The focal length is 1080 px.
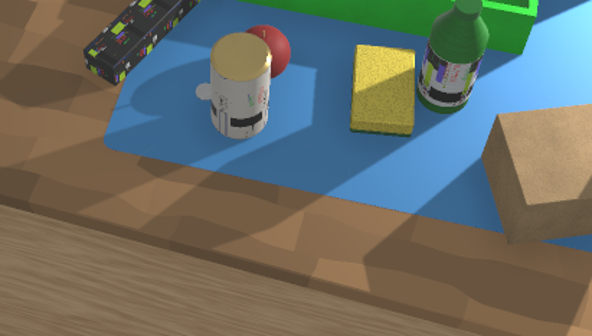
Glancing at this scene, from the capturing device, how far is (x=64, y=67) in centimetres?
128.5

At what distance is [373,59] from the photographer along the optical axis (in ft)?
4.204

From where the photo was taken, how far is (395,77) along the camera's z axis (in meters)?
1.270

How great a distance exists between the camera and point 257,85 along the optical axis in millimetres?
1161

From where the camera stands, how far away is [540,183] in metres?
1.132

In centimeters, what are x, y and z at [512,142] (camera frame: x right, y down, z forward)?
(23.2, -2.8, 115.7)

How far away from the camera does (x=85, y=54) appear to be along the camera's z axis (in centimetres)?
125.8

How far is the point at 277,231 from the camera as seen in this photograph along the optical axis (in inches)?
46.70

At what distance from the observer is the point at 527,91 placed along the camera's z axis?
51.34 inches

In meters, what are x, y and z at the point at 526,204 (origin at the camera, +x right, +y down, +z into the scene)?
(0.238, 0.037, 1.119)

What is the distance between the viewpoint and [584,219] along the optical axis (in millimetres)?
1170
